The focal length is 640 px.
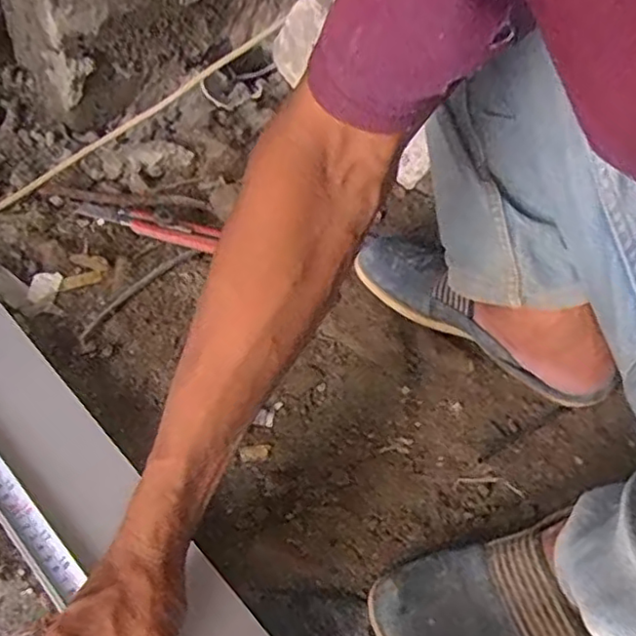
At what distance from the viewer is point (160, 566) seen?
1.112 feet

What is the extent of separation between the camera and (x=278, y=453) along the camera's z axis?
545 mm

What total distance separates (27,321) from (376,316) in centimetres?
33.3

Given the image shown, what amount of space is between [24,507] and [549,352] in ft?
1.438

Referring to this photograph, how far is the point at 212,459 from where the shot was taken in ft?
1.176

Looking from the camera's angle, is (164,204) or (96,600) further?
(164,204)

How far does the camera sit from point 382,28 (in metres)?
0.291

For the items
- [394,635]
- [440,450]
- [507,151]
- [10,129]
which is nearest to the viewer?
[394,635]

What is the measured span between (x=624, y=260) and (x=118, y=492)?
1.291 ft

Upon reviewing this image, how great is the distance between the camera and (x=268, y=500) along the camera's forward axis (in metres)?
0.511

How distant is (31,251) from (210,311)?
37.1 centimetres

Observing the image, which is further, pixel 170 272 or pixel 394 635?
pixel 170 272

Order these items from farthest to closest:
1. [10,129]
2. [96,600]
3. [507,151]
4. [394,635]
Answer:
[10,129]
[507,151]
[394,635]
[96,600]

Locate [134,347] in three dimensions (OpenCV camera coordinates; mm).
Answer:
(-173, 28, 592)

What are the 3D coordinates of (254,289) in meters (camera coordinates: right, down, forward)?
(-0.035, -0.015, 0.348)

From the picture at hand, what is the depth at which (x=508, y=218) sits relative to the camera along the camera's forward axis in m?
0.498

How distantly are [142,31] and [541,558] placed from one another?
26.14 inches

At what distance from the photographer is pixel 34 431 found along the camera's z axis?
50.5cm

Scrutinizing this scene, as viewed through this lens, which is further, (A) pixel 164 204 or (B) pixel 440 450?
(A) pixel 164 204

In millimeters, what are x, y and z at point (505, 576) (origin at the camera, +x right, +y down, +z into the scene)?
(131, 180, 441)

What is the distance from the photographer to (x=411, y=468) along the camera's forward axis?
551 mm

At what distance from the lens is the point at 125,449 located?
51.8 centimetres

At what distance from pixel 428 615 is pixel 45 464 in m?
0.315
